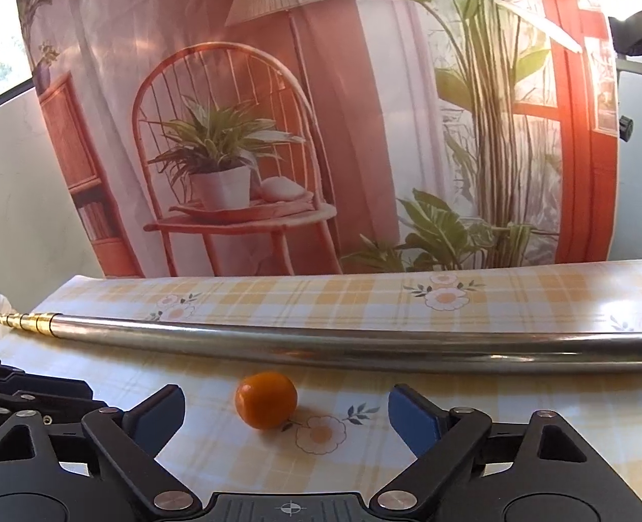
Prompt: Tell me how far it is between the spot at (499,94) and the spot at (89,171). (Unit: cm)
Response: Approx. 89.6 cm.

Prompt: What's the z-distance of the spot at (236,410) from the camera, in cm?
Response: Approx. 24.3 cm.

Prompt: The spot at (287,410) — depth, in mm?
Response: Approx. 216 mm.

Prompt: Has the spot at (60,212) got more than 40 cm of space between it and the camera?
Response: Yes.

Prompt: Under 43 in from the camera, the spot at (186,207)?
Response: Yes.

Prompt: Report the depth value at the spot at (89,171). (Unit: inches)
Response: Approx. 31.8 in.

